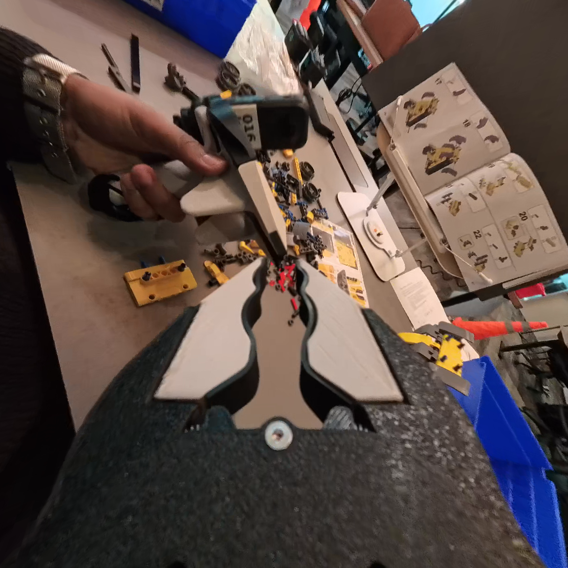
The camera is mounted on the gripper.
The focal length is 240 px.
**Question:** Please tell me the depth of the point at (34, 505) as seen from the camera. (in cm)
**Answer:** ~15.0 cm

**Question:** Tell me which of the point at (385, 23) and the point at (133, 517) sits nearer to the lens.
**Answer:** the point at (133, 517)

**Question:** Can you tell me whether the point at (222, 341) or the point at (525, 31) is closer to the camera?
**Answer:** the point at (222, 341)

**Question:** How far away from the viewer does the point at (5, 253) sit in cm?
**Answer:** ~16.6 cm

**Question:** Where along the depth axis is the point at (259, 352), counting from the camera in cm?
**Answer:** ~26.8 cm

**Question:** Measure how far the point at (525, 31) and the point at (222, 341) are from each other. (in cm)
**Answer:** ~61.5 cm

